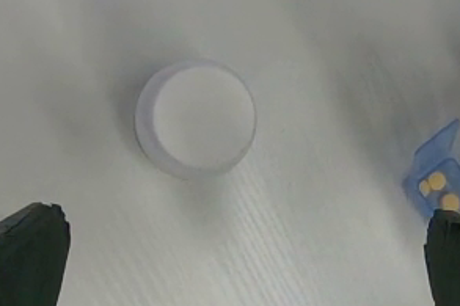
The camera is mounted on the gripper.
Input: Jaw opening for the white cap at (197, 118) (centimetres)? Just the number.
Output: 4.7
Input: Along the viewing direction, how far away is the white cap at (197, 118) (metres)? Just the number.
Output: 0.229
